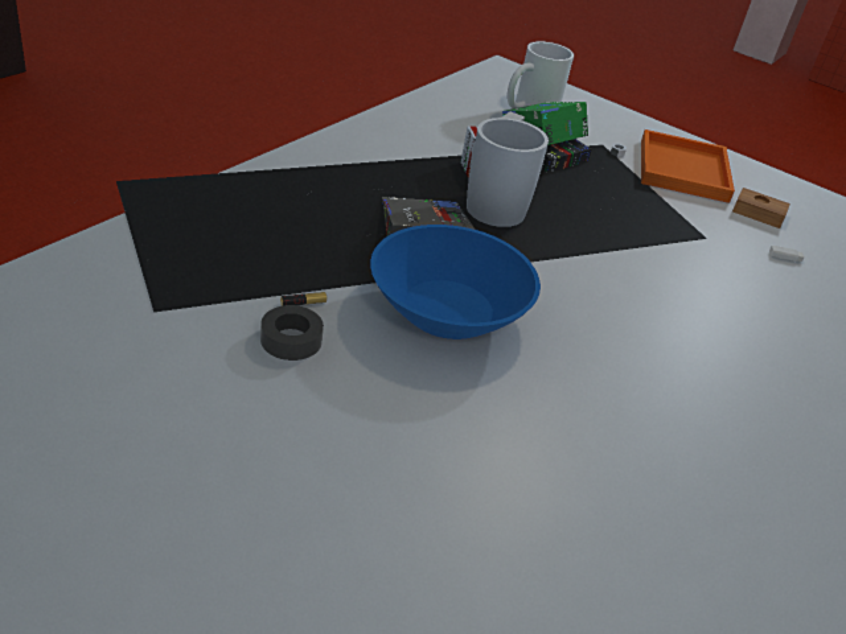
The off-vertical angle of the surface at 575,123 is 25 degrees.
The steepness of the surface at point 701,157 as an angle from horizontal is 2 degrees.
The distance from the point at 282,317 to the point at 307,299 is 0.05 m.
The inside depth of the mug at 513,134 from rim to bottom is 0.10 m.
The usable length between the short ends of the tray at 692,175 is 0.12 m.
